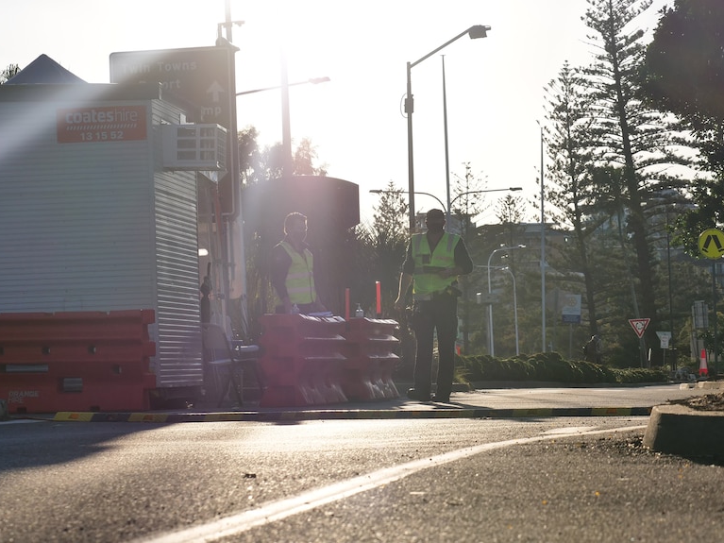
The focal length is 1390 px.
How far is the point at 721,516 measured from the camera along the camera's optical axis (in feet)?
17.2

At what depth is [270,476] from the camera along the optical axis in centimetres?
661

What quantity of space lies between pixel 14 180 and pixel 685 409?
10.4 metres

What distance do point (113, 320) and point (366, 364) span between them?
3005 millimetres

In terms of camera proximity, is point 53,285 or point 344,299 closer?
point 53,285

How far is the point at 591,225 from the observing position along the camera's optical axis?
245ft

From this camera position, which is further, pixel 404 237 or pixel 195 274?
pixel 404 237

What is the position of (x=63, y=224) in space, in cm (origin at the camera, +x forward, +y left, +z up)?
(1609, 344, 54)

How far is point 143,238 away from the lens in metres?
16.1

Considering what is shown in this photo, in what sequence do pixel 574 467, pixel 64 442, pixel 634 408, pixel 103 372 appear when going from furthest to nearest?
pixel 103 372 → pixel 634 408 → pixel 64 442 → pixel 574 467

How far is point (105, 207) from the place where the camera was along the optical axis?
16.1m

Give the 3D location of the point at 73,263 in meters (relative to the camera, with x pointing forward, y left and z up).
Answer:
(16.07, 3.33, 0.10)

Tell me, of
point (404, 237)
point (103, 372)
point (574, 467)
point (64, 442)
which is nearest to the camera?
point (574, 467)

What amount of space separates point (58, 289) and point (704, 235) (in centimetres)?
1378

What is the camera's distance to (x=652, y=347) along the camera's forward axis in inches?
2525

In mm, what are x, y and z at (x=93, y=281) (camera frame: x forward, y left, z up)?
(16041, 3083, -119)

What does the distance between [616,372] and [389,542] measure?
34524 mm

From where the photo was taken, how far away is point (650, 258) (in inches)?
2853

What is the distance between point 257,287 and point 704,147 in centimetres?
1213

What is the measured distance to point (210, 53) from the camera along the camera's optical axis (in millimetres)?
27103

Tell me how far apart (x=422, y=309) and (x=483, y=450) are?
6778 millimetres

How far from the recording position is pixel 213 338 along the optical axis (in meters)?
17.3
